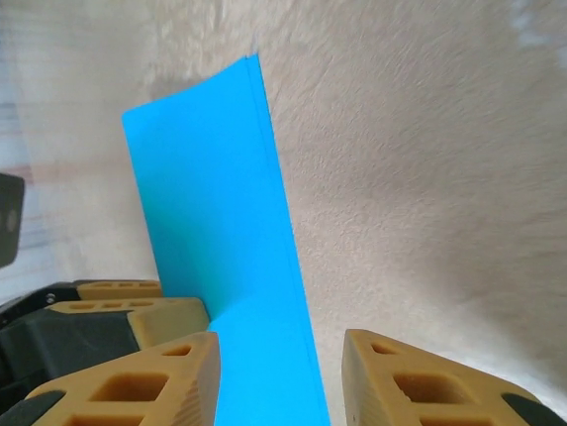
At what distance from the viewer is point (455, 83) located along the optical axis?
8.7cm

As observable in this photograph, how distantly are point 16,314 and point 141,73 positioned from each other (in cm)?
13.5

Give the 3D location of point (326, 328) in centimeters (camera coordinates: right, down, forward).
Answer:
(1.5, 4.1, 13.9)

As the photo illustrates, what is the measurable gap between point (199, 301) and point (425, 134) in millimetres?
131

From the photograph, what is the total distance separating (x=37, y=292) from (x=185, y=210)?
8.8 cm

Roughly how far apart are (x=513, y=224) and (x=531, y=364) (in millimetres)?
32

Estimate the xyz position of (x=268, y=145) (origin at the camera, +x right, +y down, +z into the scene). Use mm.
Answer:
(-5, -24, 140)

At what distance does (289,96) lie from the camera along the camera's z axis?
129mm

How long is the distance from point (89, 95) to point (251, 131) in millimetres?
211

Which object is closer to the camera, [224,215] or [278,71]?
[278,71]

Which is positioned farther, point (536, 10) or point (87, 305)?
point (87, 305)

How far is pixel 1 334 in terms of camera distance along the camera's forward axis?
0.14 meters

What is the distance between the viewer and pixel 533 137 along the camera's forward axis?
0.08 metres

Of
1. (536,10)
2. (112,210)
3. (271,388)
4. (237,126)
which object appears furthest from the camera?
(112,210)

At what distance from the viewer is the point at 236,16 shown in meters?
0.14

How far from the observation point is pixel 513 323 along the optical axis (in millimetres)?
89

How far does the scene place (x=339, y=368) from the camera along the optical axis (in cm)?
13.8

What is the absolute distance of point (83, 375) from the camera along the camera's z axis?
0.229 ft

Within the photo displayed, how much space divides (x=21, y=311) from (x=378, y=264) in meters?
0.16

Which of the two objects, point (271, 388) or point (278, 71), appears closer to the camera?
point (278, 71)

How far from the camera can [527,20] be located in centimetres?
7.4

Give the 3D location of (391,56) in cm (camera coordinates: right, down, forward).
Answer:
(2.7, -3.9, 9.8)

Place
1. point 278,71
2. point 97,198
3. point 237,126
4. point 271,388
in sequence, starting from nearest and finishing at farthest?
1. point 278,71
2. point 237,126
3. point 271,388
4. point 97,198
